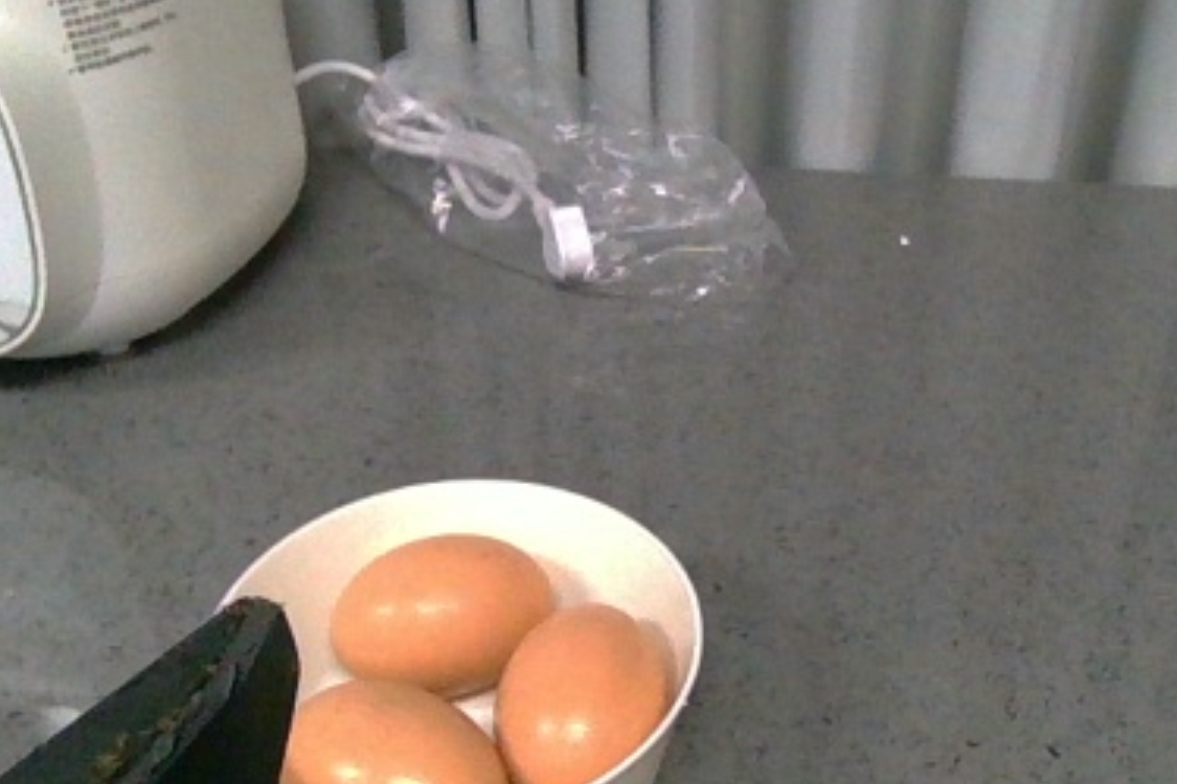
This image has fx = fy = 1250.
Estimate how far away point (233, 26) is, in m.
0.488
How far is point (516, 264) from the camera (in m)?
0.574
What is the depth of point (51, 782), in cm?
7.6
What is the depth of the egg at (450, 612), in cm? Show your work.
Real size ≈ 4.9 cm
Edge pixels: (346, 589), (529, 630)
Apparent size = √((529 - 346)² + (630 - 589)²) = 188 px
Distance from the camera = focal length × real size / apparent size = 1250 × 4.9 / 188 = 32.6 cm
